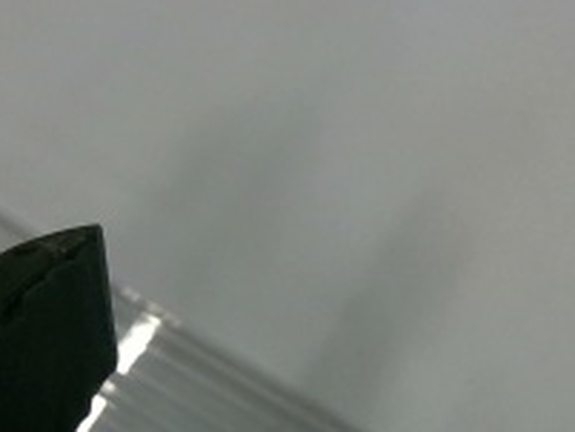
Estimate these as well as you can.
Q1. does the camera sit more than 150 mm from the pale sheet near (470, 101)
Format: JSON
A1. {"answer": true}

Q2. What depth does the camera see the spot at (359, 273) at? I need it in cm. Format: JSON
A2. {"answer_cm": 25.9}

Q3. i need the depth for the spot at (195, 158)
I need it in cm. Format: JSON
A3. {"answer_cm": 28.4}

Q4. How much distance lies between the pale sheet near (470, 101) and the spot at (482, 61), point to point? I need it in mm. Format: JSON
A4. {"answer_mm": 23}

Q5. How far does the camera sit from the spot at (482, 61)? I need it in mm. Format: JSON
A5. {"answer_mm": 291}

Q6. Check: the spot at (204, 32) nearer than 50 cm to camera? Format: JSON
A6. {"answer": true}

